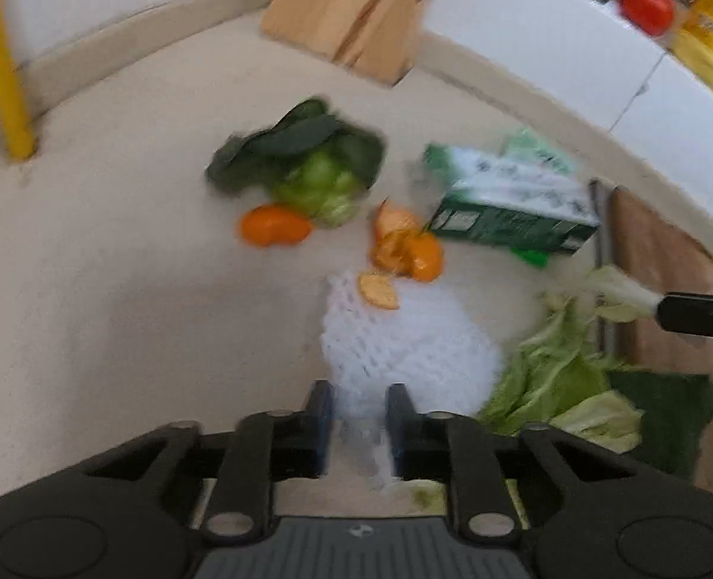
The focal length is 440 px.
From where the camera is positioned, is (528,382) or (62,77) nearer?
(528,382)

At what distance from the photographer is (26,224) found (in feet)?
0.652

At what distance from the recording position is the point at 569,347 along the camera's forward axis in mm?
225

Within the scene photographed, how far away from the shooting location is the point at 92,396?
0.164 metres

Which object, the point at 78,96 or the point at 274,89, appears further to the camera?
the point at 274,89

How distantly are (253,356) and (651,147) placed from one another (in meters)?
0.499

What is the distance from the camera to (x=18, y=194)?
8.14 inches

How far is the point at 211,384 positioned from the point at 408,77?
0.384m

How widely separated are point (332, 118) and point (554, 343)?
0.170 metres

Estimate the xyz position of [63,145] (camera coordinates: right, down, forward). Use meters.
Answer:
(-0.197, -0.097, 0.239)

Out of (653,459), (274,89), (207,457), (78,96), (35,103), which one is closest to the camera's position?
(207,457)

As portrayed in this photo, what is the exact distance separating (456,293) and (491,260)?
1.88 inches

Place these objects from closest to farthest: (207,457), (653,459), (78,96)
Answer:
(207,457), (653,459), (78,96)

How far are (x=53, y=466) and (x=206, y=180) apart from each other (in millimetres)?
186

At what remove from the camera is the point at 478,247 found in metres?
0.296

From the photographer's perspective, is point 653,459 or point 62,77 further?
point 62,77

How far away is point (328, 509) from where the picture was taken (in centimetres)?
16.9

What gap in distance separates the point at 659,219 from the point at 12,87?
568 millimetres

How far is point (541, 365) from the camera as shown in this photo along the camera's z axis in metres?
0.208

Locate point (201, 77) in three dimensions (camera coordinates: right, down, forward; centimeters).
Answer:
(-13.0, -17.8, 32.6)

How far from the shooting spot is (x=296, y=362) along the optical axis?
20.7cm

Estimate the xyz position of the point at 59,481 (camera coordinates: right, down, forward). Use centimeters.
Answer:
(-5.4, 3.5, 6.1)

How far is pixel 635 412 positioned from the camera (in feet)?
0.664
